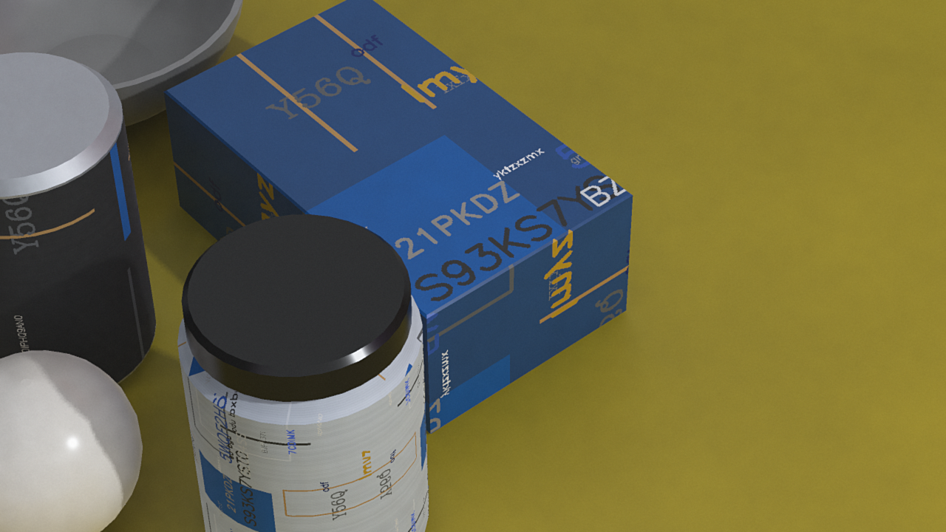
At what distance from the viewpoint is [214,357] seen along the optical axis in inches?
25.40

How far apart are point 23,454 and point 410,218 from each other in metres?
0.161

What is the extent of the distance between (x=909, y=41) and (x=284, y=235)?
359 mm

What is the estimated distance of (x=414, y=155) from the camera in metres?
0.785

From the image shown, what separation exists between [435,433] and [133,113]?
18.9 cm

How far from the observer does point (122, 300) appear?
76.1 centimetres

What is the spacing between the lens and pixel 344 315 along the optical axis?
654 mm

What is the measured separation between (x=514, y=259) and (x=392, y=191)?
0.056 m

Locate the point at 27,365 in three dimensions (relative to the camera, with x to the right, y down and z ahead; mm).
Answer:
(-145, 32, 705)

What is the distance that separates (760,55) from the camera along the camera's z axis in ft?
3.019

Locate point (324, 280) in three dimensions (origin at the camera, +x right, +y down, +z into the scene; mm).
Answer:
(-46, 4, 665)

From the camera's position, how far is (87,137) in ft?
2.355

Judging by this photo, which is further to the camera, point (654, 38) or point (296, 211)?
point (654, 38)

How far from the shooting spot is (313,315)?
2.145ft

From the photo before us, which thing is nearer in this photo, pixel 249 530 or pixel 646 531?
pixel 249 530

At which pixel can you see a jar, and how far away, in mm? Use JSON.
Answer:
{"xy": [305, 380], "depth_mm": 640}

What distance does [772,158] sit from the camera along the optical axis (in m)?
0.873
